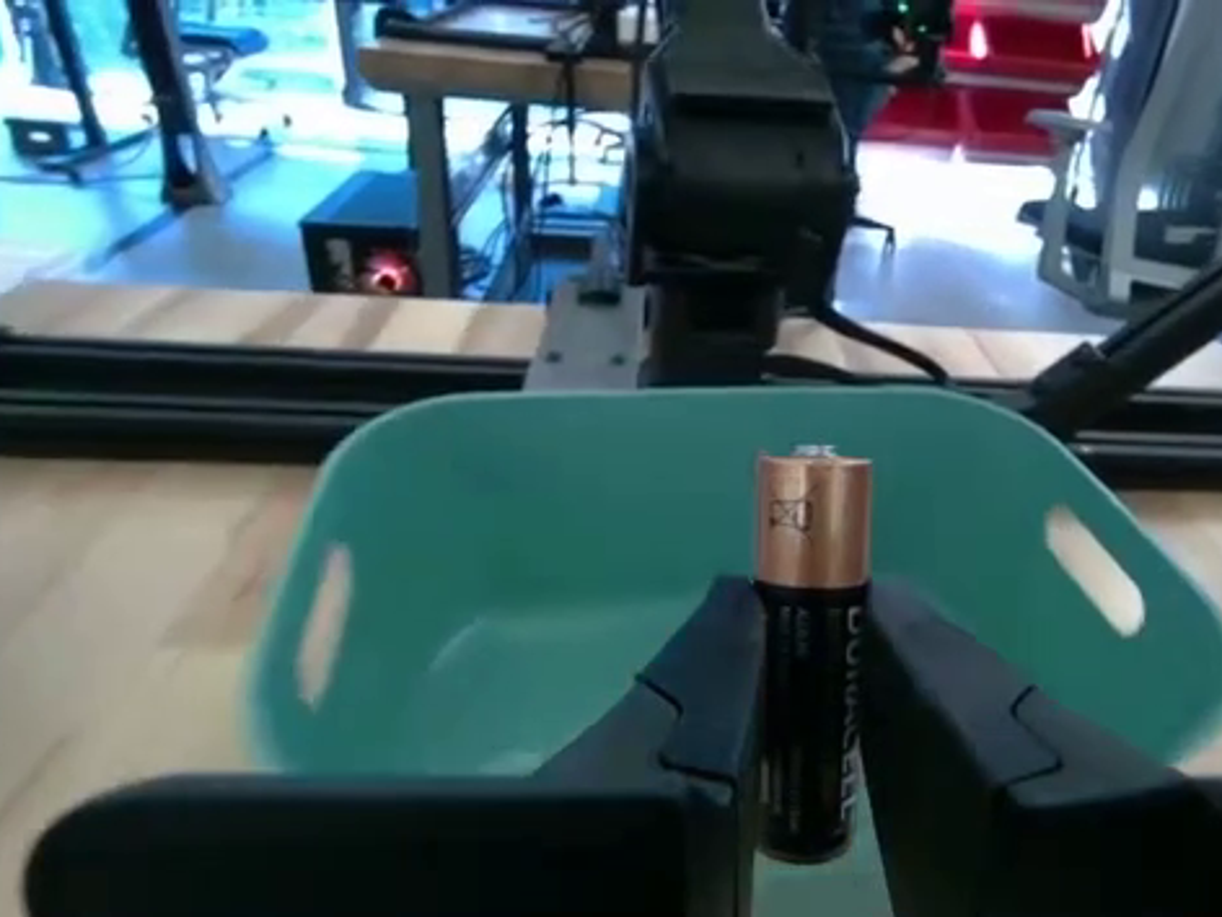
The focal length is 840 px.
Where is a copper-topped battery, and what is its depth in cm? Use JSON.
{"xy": [811, 483], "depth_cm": 9.9}
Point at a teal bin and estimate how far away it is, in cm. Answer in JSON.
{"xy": [529, 521], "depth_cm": 26.4}
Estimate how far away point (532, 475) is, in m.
0.26
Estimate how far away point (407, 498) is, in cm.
23.1
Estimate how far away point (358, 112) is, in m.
4.09
